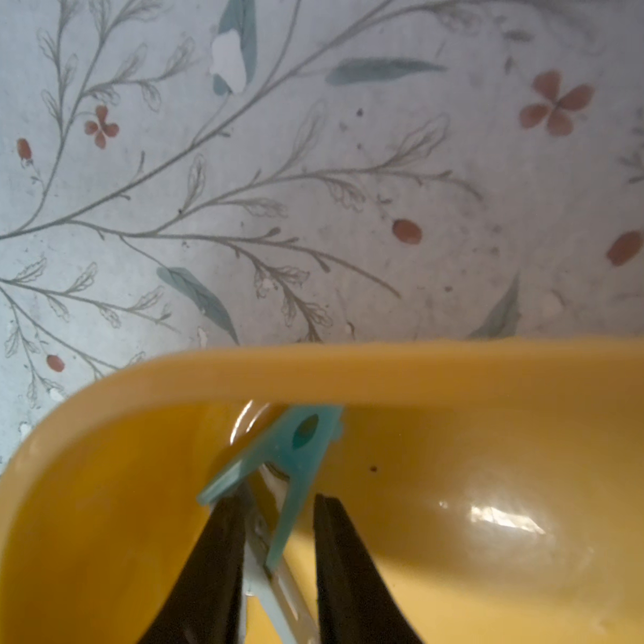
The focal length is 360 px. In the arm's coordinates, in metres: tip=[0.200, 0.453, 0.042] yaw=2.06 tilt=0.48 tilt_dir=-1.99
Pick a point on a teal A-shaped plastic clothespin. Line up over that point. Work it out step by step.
Teal A-shaped plastic clothespin: pixel (302, 440)
Spot straight below the gripper: (286, 507)
Error right in the image ≈ 0.004 m
Error up in the image ≈ 0.018 m
Image right, in the arm's axes = (cos(yaw), sin(yaw)) = (cos(2.06), sin(2.06)) = (-0.470, 0.883)
Image up, in the arm's axes = (-sin(yaw), cos(yaw)) = (-0.883, -0.470)
Move = error right × image right + error up × image up = 0.004 × (-0.470, 0.883) + 0.018 × (-0.883, -0.470) = (-0.018, -0.005) m
Target = tip + move = (0.200, 0.453) + (-0.018, -0.005) = (0.182, 0.448) m
Length of the move = √((-0.018)² + (-0.005)²) = 0.019 m
Lined up before moving (within 0.02 m)? 0.019 < 0.02, so yes
